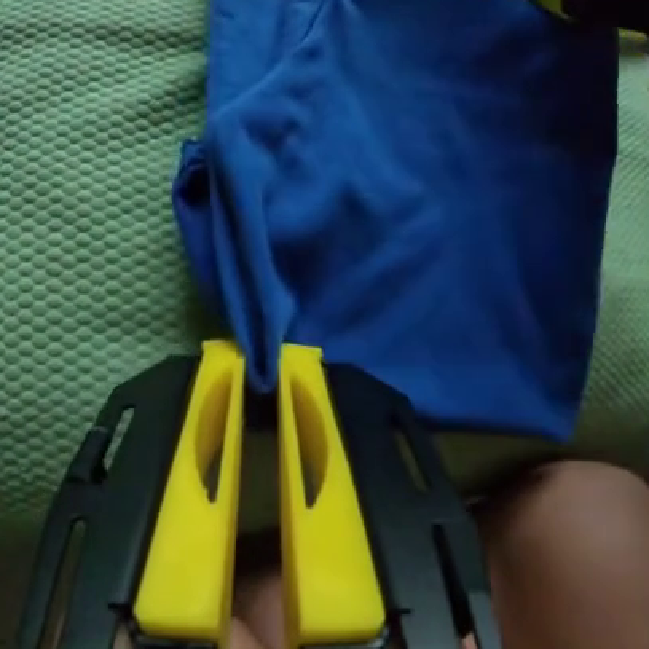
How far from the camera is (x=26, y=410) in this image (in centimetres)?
16.9

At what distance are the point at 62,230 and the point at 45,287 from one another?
0.029 metres

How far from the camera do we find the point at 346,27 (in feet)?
0.744

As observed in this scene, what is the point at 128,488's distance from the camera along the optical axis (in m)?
0.073

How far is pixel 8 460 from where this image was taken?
166mm

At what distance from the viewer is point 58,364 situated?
177mm

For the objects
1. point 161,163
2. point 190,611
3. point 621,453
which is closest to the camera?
point 190,611

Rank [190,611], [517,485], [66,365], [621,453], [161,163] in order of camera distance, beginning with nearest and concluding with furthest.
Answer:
[190,611] → [66,365] → [161,163] → [517,485] → [621,453]

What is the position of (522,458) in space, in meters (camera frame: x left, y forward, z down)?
(-0.125, 0.259, 0.080)

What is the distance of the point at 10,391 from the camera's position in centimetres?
16.7

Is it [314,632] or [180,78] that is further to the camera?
[180,78]

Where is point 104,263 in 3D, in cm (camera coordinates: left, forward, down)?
(10.1, 19.0, -3.0)

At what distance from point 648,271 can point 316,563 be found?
373 mm

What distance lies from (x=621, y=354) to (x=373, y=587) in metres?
0.300

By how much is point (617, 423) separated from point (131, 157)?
1.189 ft

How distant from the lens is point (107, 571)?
0.195ft

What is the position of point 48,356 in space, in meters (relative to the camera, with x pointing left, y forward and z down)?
(0.123, 0.175, 0.012)

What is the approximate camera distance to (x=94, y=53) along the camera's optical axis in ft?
0.661

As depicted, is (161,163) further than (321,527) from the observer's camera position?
Yes

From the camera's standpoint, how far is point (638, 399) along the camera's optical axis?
29.9 centimetres

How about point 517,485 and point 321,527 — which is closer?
point 321,527

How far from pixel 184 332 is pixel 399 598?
0.523 feet

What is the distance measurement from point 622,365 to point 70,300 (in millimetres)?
348
